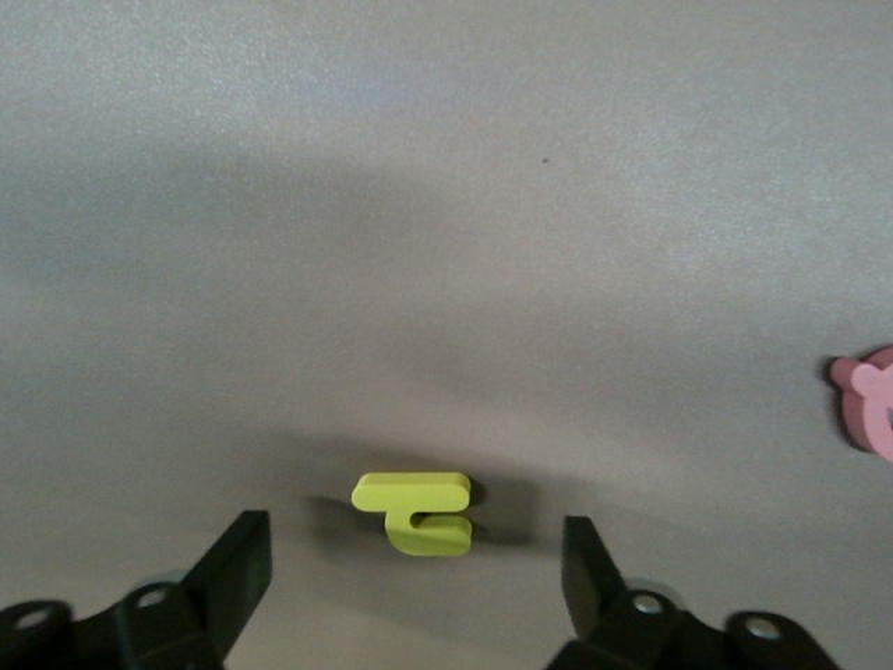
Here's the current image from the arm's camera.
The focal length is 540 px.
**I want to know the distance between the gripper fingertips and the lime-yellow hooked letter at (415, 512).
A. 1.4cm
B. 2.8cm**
A.

